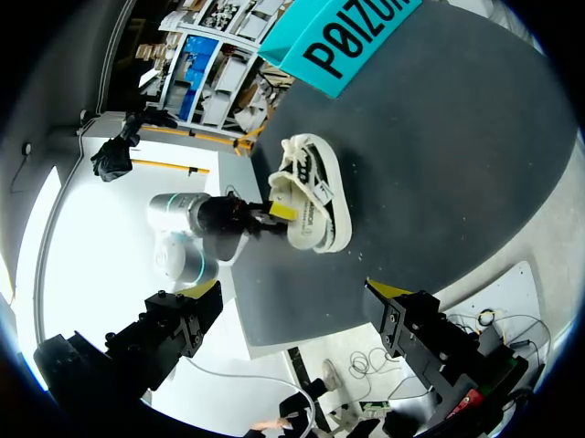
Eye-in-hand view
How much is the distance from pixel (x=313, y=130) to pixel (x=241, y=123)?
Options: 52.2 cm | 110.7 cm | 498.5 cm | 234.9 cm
234.9 cm

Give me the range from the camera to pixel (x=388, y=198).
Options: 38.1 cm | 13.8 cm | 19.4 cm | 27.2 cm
27.2 cm

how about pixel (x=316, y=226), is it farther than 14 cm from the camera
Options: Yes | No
Yes

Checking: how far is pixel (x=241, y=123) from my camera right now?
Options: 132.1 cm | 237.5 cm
237.5 cm

